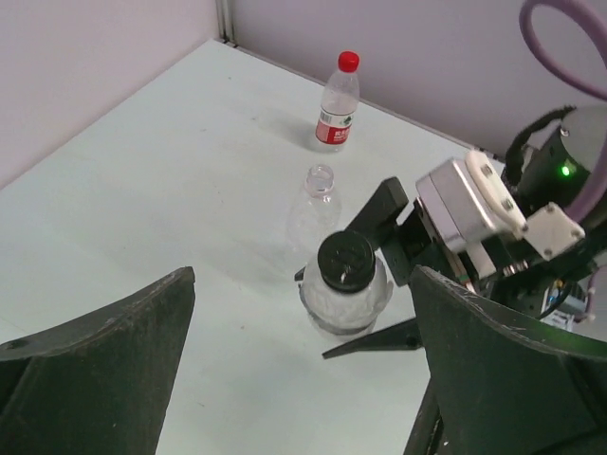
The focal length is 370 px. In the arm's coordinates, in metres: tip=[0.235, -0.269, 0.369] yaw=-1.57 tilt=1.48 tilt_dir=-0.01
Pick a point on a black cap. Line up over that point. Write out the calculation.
Black cap: at (346, 256)
Where the gripper would land: (279, 411)
Error right in the image ≈ 0.026 m
Error up in the image ≈ 0.028 m
Image right, in the arm's axes = (cos(yaw), sin(yaw)) = (cos(-1.57), sin(-1.57)) = (0.001, -1.000)
Image up, in the arm's axes = (-sin(yaw), cos(yaw)) = (1.000, 0.001)
Move = error right × image right + error up × image up = 0.026 × (0.001, -1.000) + 0.028 × (1.000, 0.001) = (0.028, -0.026) m
Goal = tip + move = (0.235, -0.269) + (0.028, -0.026) = (0.263, -0.295) m
Length of the move = √(0.028² + (-0.026)²) = 0.038 m
Lined up to begin with (within 0.02 m)? 0.038 ≥ 0.02, so no
